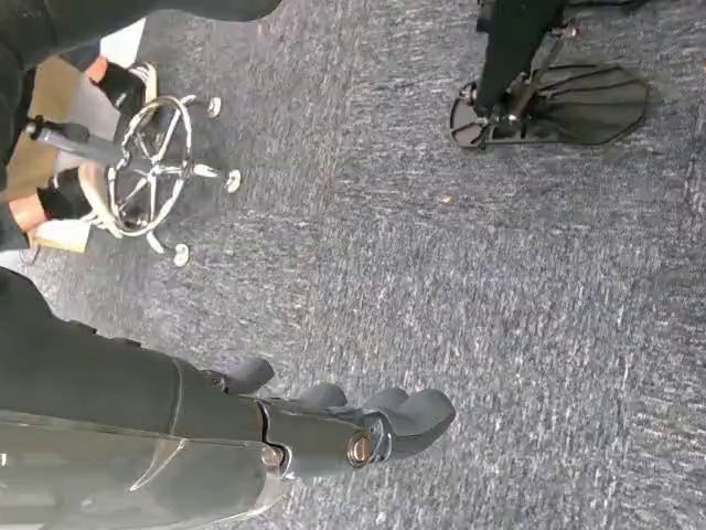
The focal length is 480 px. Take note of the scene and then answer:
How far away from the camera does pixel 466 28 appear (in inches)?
35.92

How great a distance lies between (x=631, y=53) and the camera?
0.74 metres

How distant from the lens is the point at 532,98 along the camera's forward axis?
30.87 inches

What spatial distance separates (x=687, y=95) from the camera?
0.69 meters

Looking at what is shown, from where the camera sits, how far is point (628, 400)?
0.66 metres

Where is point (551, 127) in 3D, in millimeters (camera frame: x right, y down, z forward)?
(312, -217, 772)

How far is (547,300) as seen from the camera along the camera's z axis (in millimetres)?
738

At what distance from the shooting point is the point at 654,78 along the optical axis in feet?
2.36

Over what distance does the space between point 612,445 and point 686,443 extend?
3.26 inches

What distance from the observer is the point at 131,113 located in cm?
150.7

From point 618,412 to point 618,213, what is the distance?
28.0cm

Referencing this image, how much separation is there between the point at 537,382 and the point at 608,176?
1.066ft

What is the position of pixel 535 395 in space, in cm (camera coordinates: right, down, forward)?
(27.0, 19.5, 72.2)

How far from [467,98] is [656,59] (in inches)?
11.10

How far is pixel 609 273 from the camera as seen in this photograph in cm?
70.2

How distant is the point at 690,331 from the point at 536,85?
0.41m

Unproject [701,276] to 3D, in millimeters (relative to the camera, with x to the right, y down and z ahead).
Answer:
(455, 15, 645)

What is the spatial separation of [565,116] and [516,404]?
0.45 metres
